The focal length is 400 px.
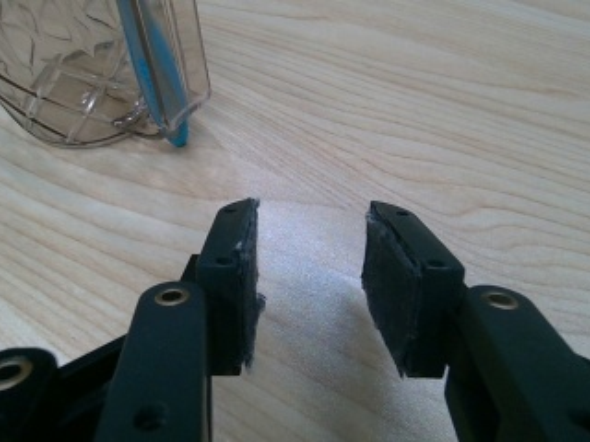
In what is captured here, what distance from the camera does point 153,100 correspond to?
125 mm

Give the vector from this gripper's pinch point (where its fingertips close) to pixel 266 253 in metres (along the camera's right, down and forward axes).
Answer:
(-0.014, 0.004, 0.015)

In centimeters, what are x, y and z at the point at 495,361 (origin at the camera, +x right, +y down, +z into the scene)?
(2.9, 2.0, 5.9)

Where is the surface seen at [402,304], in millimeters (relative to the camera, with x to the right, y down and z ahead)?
(21, 16, 79)

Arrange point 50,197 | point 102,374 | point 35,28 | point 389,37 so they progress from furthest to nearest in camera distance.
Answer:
1. point 389,37
2. point 50,197
3. point 35,28
4. point 102,374

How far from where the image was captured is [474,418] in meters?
0.065

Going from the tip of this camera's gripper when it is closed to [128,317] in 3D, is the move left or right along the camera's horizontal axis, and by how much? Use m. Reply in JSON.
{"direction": "left", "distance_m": 0.054}

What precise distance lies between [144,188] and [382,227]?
9.2 centimetres

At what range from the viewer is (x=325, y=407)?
103mm

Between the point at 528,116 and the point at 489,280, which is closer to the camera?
the point at 489,280

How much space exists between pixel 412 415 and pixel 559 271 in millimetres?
63

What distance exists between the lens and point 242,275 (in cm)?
7.6

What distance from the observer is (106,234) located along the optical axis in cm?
13.3

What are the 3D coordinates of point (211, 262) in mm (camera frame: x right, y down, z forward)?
(-16, 8, 74)

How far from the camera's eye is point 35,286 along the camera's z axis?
12.4cm

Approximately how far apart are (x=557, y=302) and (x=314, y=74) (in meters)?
0.124

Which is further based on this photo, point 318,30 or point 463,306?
point 318,30

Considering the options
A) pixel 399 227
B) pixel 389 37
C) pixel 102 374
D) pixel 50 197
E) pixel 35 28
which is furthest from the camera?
pixel 389 37

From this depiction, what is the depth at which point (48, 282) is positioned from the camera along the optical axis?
4.89 inches

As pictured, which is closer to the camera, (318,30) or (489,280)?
(489,280)

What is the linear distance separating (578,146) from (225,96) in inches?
5.35

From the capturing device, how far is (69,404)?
60 mm

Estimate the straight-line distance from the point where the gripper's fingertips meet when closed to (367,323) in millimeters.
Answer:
28

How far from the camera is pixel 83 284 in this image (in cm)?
12.4

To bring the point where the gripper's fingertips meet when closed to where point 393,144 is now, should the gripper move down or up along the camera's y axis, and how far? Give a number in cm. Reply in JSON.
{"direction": "up", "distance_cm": 3.5}

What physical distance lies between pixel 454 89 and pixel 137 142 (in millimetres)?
130

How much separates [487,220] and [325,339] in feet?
0.219
